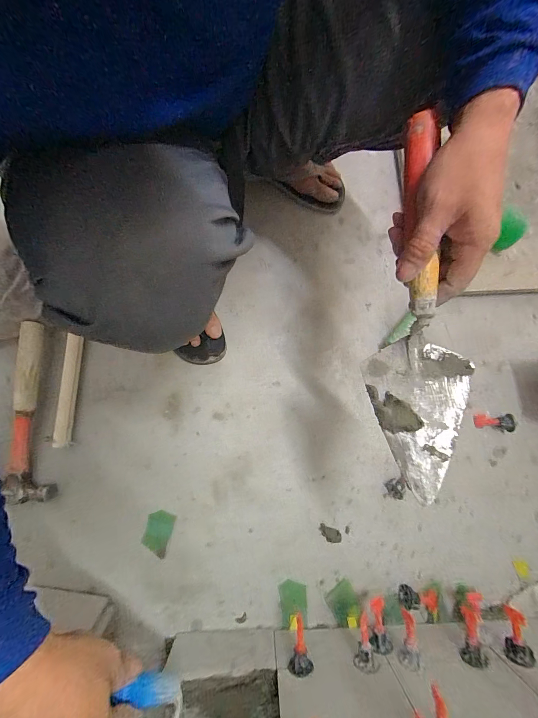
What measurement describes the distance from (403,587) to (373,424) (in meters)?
0.262

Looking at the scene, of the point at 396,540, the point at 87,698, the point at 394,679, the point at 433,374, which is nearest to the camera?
the point at 87,698

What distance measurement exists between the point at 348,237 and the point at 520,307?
1.225ft

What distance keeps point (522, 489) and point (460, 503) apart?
0.115 meters

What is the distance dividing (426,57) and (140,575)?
29.69 inches

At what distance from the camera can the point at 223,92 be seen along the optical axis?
0.343m

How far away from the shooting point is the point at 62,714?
0.652 ft

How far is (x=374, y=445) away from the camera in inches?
20.77

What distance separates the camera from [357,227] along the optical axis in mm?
630

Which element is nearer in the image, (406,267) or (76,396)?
(406,267)

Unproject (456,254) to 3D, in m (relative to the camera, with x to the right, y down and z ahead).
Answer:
(0.163, -0.091, 0.258)

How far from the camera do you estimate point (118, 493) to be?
0.511 meters

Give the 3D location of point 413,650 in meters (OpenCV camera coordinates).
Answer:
(0.191, 0.385, 0.392)

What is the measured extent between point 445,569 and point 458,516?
0.290ft

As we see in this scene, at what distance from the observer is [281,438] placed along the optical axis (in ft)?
1.751

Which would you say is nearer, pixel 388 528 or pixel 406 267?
pixel 406 267

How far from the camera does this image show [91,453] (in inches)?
20.44

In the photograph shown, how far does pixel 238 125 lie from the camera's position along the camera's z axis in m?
0.369

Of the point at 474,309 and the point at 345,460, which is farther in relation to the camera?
the point at 474,309

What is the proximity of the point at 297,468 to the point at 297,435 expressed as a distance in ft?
0.183

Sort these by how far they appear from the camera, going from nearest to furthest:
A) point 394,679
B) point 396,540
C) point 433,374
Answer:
point 433,374 → point 394,679 → point 396,540

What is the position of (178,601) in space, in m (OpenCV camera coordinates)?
(-0.145, 0.389, 0.475)

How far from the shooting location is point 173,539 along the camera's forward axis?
49.5 centimetres
